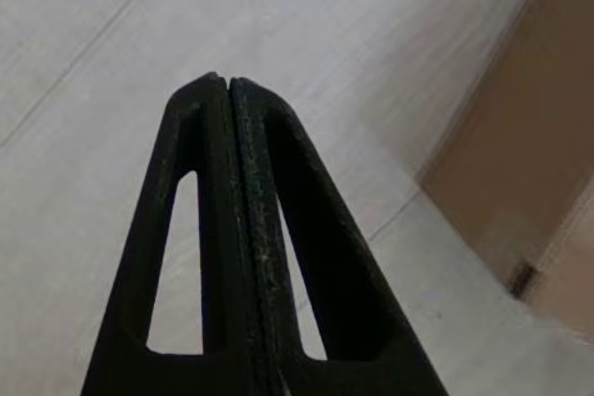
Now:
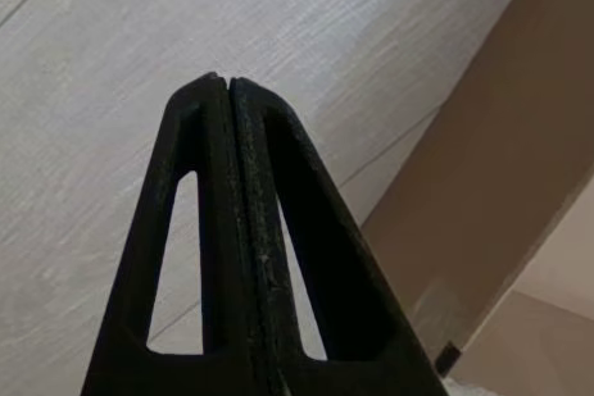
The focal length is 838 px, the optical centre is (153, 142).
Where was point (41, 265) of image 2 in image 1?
[76, 343]
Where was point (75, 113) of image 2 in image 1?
[99, 196]
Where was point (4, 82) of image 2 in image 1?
[32, 172]
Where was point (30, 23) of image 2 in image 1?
[52, 116]
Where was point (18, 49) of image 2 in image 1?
[43, 140]
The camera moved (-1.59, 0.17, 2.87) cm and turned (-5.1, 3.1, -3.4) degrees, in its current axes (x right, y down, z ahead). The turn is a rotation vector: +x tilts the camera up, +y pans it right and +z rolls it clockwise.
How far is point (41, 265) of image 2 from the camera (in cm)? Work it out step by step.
Match in image 1: (76, 343)
Lens distortion: small
With the camera's turn undone = (76, 343) rotated by (5.1, -3.1, 3.4) degrees = (22, 261)
Disparity in x = 22 - 41 = -19 px
Pixels from centre = 22 - 153 = -131 px
Depth = (focal length * move right - pixels from centre * move ahead) / disparity = (838 * (-1.59) - (-131) * 2.87) / (-19) = (-1332.42 - (-375.97)) / (-19) = -956.45 / (-19) = 50.3 cm
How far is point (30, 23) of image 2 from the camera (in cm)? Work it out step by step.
Match in image 1: (52, 116)
Lens distortion: small
With the camera's turn undone = (52, 116) rotated by (5.1, -3.1, 3.4) degrees = (9, 33)
Disparity in x = 9 - 30 = -21 px
Pixels from centre = 9 - 153 = -144 px
Depth = (focal length * move right - pixels from centre * move ahead) / disparity = (838 * (-1.59) - (-144) * 2.87) / (-21) = (-1332.42 - (-413.28)) / (-21) = -919.14 / (-21) = 43.8 cm
